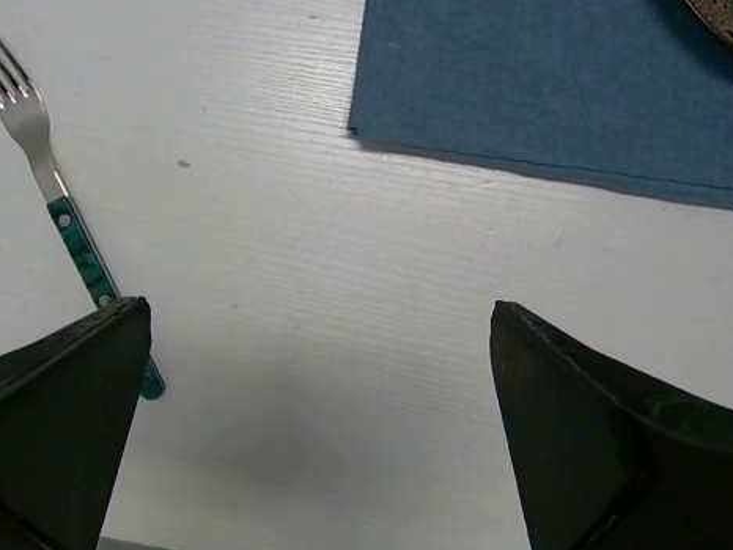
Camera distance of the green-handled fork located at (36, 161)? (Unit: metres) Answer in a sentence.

The green-handled fork located at (36, 161) lies at roughly 0.317 m from the camera.

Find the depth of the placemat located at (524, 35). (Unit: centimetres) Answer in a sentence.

In camera coordinates, the placemat located at (524, 35) has a depth of 31.1 cm.

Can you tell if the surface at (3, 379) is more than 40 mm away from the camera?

yep

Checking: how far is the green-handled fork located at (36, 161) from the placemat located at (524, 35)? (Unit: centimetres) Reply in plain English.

Straight-line distance, the green-handled fork located at (36, 161) to the placemat located at (524, 35): 26.3 cm.

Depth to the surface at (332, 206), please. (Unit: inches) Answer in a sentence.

From the lens, the surface at (332, 206) is about 12.7 in away.

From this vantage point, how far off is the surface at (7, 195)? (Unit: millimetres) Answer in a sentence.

The distance between the lens and the surface at (7, 195) is 319 mm.

